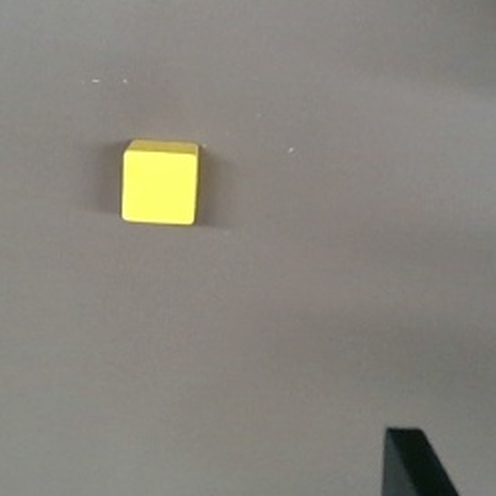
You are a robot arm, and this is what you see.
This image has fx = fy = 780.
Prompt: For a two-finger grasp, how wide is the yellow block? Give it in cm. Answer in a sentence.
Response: The span of the yellow block from edge to edge is 5.0 cm.

